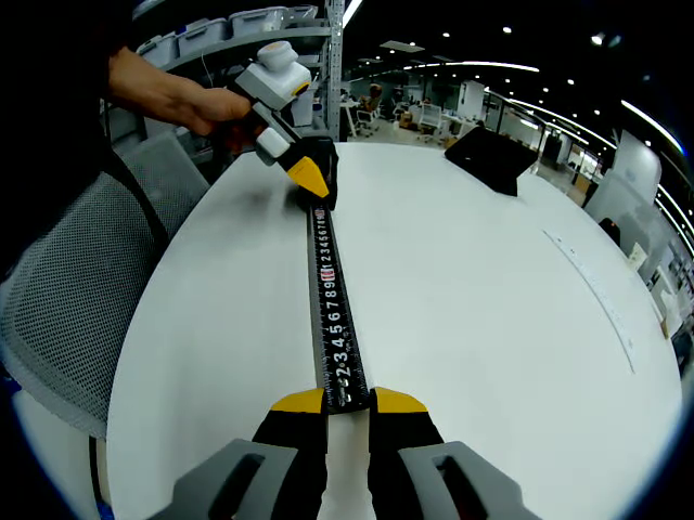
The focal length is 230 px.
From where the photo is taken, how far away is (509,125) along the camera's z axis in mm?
3352

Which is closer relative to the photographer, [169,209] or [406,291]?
[406,291]

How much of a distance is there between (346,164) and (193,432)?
0.453 metres

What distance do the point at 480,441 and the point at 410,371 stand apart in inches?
2.89

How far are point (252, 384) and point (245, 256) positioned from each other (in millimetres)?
129

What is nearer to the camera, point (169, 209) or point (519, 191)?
point (169, 209)

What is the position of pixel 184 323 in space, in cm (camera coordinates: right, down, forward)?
(-13.6, 3.9, 15.0)

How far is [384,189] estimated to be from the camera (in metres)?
0.327

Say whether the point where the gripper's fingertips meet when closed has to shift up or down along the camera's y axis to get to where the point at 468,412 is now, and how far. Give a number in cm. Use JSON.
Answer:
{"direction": "down", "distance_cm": 2.9}

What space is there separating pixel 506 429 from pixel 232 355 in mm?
200

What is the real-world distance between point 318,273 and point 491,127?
5866 millimetres

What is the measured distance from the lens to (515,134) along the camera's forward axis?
3.330 meters

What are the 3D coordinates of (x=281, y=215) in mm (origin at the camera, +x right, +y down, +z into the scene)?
(-84, -74, 265)

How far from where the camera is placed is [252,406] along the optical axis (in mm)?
115

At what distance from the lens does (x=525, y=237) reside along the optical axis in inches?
10.68

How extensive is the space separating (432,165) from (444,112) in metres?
4.967

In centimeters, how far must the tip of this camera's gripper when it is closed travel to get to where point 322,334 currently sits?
3.6

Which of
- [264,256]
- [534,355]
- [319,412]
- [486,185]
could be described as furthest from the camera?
[486,185]

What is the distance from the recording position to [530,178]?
0.572m

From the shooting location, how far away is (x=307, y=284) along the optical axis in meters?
0.188

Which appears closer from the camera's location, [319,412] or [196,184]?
[319,412]

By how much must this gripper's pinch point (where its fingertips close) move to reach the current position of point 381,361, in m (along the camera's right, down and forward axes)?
(0.016, -0.005, 0.018)

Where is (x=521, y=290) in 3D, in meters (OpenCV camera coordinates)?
(0.182, 0.016, 0.195)

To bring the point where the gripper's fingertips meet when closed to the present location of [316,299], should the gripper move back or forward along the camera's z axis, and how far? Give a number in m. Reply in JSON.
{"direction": "forward", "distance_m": 0.042}

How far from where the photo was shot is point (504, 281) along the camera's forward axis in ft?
0.669

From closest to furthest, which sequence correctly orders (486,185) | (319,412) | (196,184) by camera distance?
1. (319,412)
2. (196,184)
3. (486,185)

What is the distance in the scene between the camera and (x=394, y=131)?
13.038 ft
